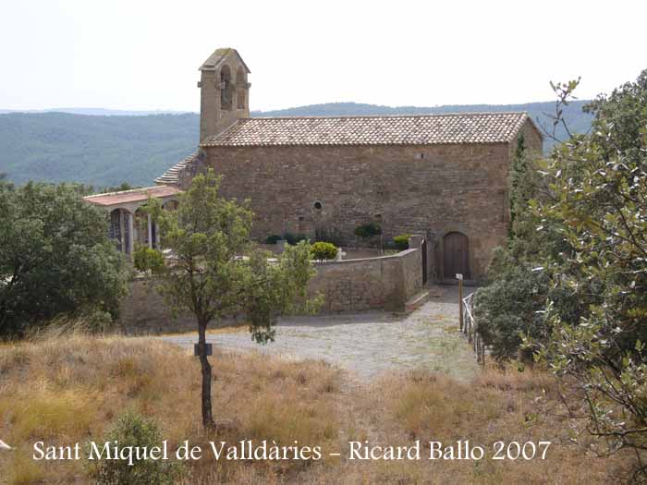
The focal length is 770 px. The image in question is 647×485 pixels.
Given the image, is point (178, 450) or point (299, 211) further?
point (299, 211)

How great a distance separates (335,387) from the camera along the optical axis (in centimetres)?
1362

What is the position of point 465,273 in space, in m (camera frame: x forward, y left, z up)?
(26.25, -4.84, -1.07)

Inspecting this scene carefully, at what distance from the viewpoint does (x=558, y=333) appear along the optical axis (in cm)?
682

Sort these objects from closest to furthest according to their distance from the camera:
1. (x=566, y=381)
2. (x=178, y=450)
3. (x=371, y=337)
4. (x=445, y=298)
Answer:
(x=178, y=450)
(x=566, y=381)
(x=371, y=337)
(x=445, y=298)

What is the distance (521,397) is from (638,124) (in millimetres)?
5881

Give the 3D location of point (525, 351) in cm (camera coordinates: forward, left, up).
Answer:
(1444, -379, -205)

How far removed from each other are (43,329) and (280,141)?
13.8m

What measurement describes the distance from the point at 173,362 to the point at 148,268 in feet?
8.46

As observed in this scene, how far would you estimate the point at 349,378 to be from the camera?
14523 millimetres

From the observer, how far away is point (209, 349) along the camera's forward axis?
12.2 m

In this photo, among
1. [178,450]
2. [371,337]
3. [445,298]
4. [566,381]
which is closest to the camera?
[178,450]

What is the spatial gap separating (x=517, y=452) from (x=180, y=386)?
18.7ft

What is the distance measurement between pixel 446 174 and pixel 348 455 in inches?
654

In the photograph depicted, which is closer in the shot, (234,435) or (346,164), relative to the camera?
(234,435)

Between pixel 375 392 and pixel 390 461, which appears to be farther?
pixel 375 392

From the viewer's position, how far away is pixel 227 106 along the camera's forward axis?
98.1 feet

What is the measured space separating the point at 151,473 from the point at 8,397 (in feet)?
13.1

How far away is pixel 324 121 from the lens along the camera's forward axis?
2905cm

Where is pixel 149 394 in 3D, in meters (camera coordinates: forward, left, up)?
(12.54, 2.84, -2.47)

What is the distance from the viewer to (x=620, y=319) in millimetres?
7738

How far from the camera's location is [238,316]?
21.4m

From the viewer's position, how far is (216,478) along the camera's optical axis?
9.96 metres
